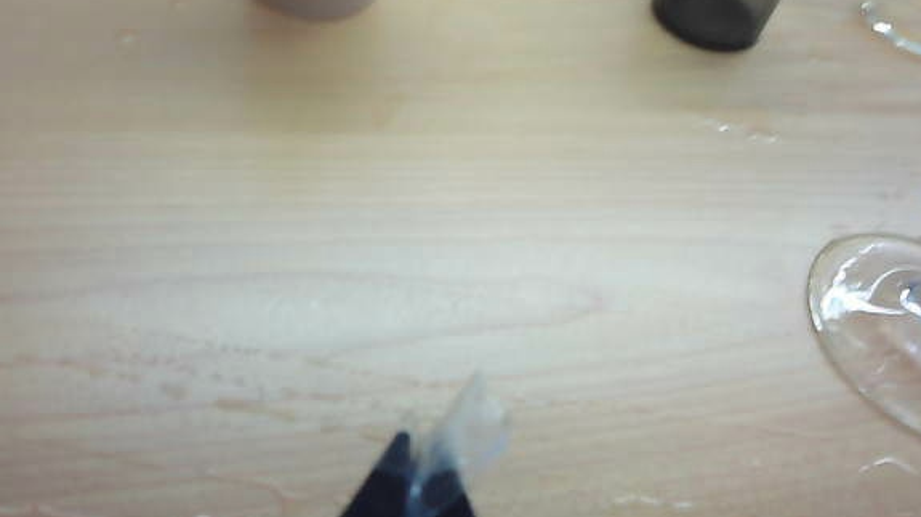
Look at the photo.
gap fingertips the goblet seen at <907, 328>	20.0 cm.
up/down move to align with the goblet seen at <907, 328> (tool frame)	Down by 7.8 cm.
